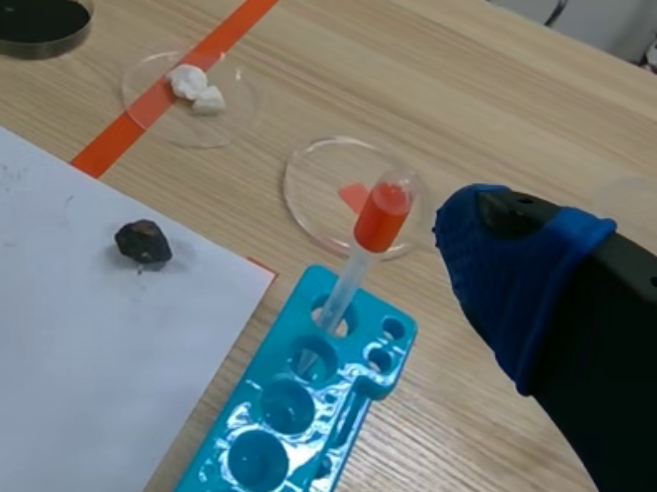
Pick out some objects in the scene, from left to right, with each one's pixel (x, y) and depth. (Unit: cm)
1. dark rock: [144, 242]; 31.5 cm
2. clear petri dish: [180, 125]; 39.4 cm
3. white rock: [189, 82]; 40.2 cm
4. white rock: [210, 100]; 39.9 cm
5. clear petri dish: [327, 180]; 38.6 cm
6. plastic tube with red cap: [377, 225]; 18.6 cm

